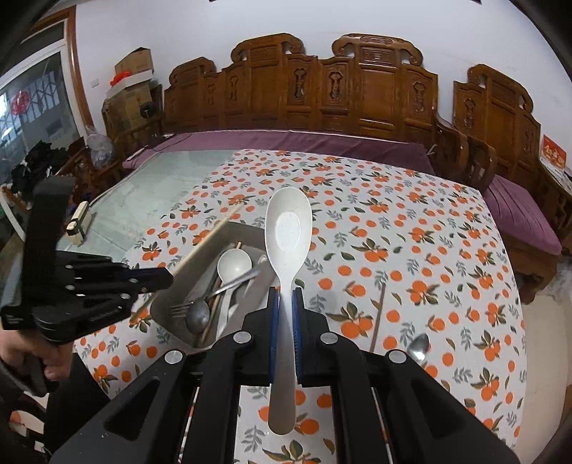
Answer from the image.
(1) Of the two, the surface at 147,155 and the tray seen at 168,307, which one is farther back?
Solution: The surface at 147,155
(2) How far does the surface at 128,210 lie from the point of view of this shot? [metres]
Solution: 0.572 metres
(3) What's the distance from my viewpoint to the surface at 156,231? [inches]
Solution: 18.3 inches
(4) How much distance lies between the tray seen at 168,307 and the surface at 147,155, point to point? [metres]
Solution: 1.450 metres
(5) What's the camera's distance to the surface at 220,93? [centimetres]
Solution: 130.0 centimetres
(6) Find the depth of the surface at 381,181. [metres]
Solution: 0.527 metres
